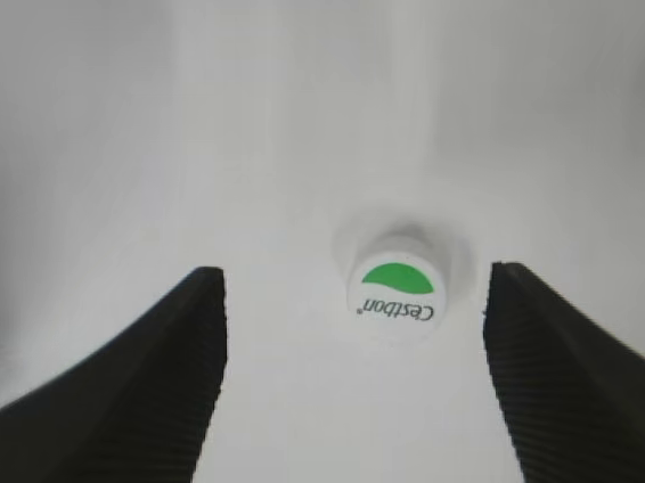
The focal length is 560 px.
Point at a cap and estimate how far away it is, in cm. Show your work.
Pixel: (399, 285)
Edges: (397, 236), (397, 343)
Span in pixels = 343 - 236 = 107 px
True span ≈ 3.2 cm
Distance = focal length · true span / span in pixels = 560 · 3.2 / 107 = 16.7 cm
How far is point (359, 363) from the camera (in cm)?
17.9
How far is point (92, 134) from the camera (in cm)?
17.3
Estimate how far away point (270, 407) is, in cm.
18.8
